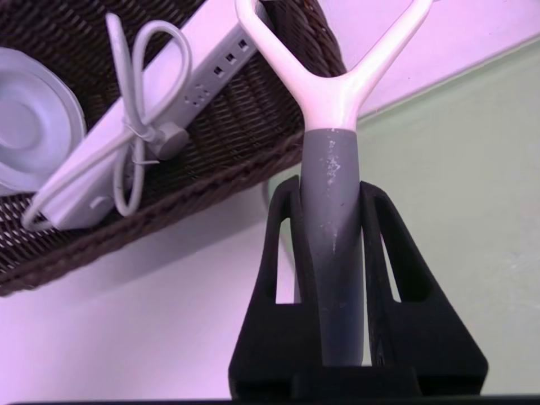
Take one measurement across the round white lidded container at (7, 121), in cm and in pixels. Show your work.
Real size: about 10.3 cm
Opposite edges: (15, 50), (15, 193)
Size in the image = 193 - 50 = 143 px
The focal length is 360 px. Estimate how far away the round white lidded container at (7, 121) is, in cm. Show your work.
Depth = focal length * real size / size in the image = 360 * 10.3 / 143 = 25.9 cm
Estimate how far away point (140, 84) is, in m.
0.242
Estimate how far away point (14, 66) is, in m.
0.257
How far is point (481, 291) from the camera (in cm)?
27.8
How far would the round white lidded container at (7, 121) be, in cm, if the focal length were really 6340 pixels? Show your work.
Depth = focal length * real size / size in the image = 6340 * 10.3 / 143 = 456.7 cm
